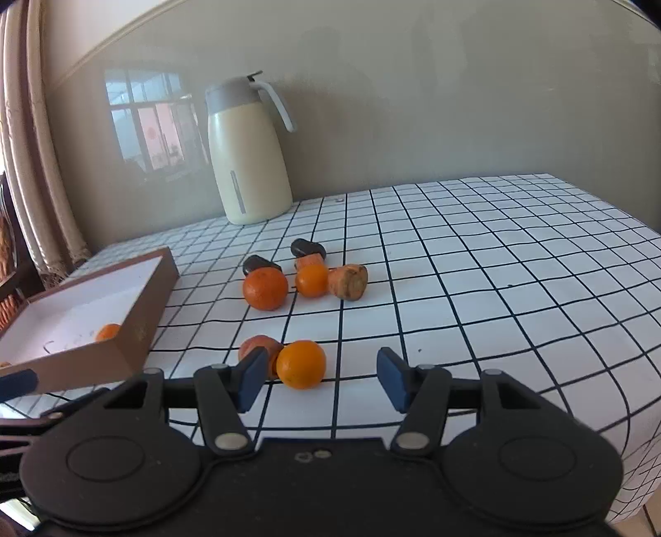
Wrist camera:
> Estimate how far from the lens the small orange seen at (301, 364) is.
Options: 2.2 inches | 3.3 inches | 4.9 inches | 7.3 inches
7.3 inches
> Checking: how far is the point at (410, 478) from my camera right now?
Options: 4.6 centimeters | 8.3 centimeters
4.6 centimeters
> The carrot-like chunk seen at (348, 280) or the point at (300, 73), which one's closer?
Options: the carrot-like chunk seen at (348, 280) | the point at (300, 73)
the carrot-like chunk seen at (348, 280)
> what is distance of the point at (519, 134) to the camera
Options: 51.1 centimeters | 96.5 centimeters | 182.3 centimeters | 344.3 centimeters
51.1 centimeters
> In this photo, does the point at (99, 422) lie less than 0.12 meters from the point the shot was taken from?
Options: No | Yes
Yes
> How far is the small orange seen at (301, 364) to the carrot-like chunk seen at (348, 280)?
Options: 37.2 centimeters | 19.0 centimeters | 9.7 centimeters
9.7 centimeters
